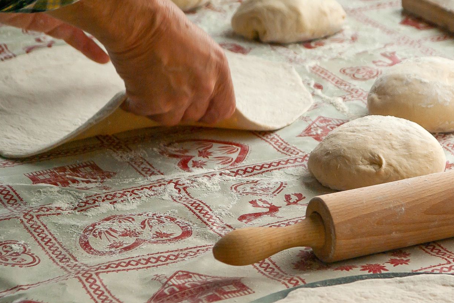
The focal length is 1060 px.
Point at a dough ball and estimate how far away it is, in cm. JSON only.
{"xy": [375, 153], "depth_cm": 97.3}
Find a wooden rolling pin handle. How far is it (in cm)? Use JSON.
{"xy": [267, 241], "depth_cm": 84.7}
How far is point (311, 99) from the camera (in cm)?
120.6
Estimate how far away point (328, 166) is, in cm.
98.6
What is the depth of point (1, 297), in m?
0.845
